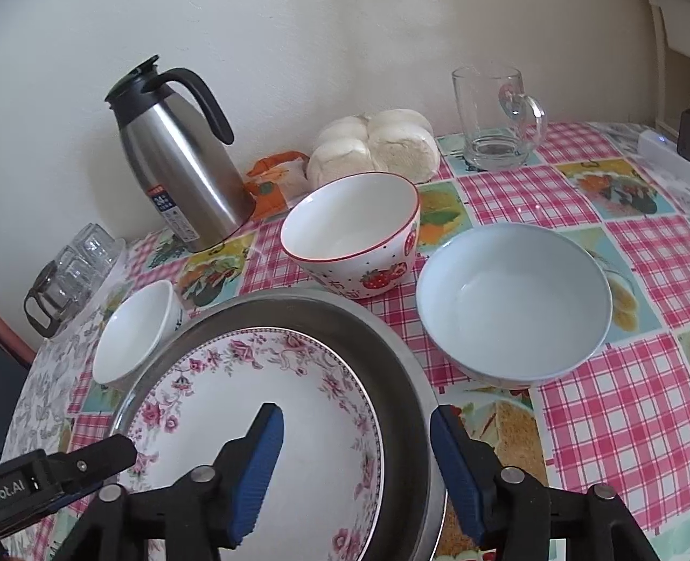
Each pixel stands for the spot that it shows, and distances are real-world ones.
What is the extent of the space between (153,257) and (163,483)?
1.392ft

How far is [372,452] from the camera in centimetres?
12.9

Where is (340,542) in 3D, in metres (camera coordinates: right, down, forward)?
(-0.003, 0.116, 0.114)

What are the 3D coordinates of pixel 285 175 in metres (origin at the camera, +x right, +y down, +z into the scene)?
(-0.074, -0.133, 0.400)

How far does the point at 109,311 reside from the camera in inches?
16.86

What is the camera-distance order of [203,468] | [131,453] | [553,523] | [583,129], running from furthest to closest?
1. [583,129]
2. [131,453]
3. [203,468]
4. [553,523]

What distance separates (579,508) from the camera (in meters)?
0.052

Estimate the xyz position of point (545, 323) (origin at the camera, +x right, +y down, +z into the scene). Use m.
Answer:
(0.121, 0.022, 0.172)

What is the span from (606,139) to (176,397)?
56.9 cm

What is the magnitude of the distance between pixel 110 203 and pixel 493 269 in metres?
0.716

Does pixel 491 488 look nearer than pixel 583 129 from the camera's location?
Yes

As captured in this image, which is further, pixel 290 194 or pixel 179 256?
pixel 179 256

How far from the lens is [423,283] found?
188mm

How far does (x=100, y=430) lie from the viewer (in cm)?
26.5

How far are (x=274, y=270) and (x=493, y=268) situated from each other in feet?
0.702

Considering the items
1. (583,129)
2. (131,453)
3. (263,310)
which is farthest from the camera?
(583,129)

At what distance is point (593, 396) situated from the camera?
0.496 feet

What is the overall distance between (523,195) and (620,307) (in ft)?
0.508

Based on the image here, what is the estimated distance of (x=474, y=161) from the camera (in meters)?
0.353

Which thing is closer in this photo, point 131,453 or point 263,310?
point 131,453

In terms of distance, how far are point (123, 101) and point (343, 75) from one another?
30.6 centimetres

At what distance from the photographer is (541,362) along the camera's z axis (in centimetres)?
15.5

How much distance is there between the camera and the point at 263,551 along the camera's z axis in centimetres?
12.7
